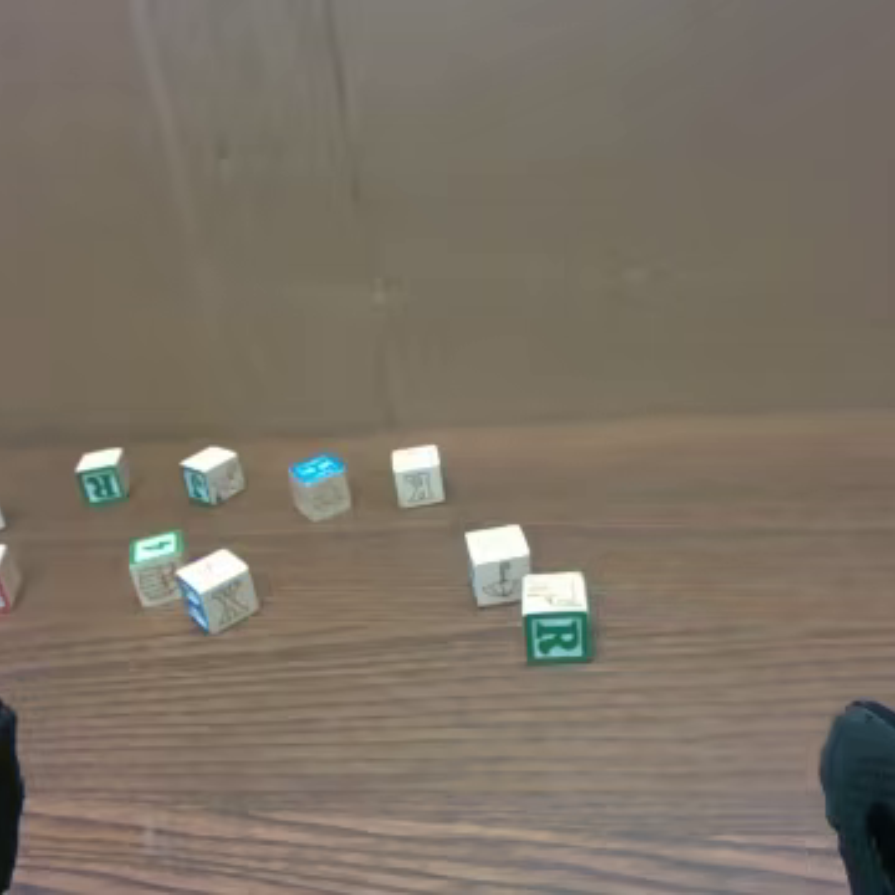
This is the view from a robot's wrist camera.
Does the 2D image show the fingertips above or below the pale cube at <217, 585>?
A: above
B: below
B
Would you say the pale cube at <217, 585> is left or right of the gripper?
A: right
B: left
B
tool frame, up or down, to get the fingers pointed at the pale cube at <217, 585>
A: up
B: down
B
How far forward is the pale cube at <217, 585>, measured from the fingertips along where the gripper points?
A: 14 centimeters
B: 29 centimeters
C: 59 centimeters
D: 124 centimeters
B
